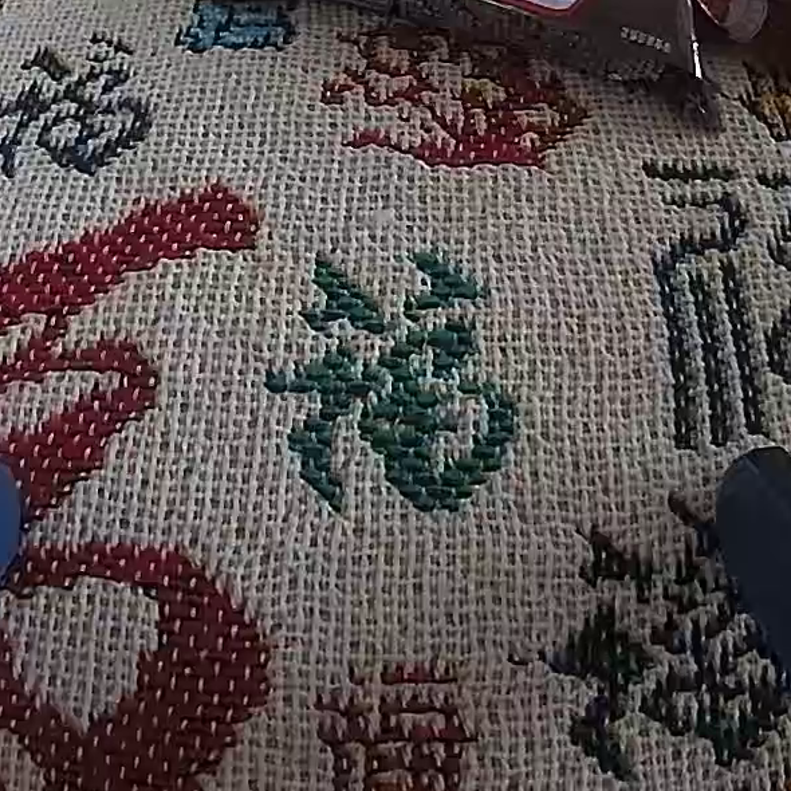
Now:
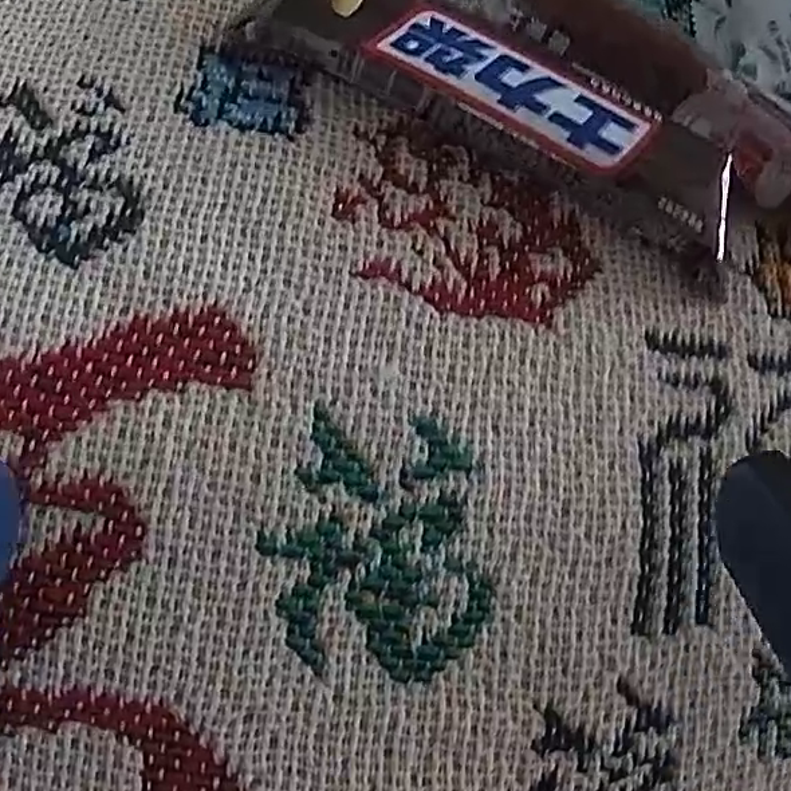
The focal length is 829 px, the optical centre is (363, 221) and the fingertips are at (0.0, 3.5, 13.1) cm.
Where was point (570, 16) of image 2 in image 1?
out of view
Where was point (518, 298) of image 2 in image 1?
[507, 146]
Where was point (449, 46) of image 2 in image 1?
out of view
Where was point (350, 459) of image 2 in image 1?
[353, 297]
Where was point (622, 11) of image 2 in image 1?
out of view
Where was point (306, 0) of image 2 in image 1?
out of view
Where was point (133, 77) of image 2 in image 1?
[137, 27]
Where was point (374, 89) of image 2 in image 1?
out of view
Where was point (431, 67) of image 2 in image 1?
out of view
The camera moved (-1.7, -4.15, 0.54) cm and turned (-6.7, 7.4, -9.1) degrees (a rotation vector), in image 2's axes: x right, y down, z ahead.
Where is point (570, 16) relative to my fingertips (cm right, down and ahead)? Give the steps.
In image 1: out of view, so can't triangulate
Estimated depth: about 15.5 cm
Right of the camera: about 4.0 cm
Down from the camera: about -4.0 cm
Offset = (right, down, depth) - fingertips = (4.0, -4.0, 15.5) - (0.0, 3.5, 13.1) = (4.0, -7.5, 2.4) cm
Between the fingers? no
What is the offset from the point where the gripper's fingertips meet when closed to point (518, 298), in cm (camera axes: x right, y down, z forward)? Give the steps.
In image 1: (507, 146)
Lens distortion: small
Without the rotation = (507, 146) rotated by (6.7, -7.4, 9.1) degrees = (418, 64)
Shift in y = 64 - 298 = -234 px
Pixels from centre = 64 - 221 = -157 px
Depth = (focal length * move down - pixels from centre * move ahead) / shift = (829 * (-4.15) - (-157) * 0.54) / (-234) = (-3440.35 - (-84.78)) / (-234) = -3355.57 / (-234) = 14.3 cm
Right of the camera = (x - centre x) * depth / focal length = (518 - 363) * 14.3 / 829 = 2.7 cm
Down from the camera = (y - centre y) * depth / focal length = (298 - 221) * 14.3 / 829 = 1.3 cm
Offset = (right, down, depth) - fingertips = (2.7, 1.3, 14.3) - (0.0, 3.5, 13.1) = (2.7, -2.2, 1.2) cm
Between the fingers? no
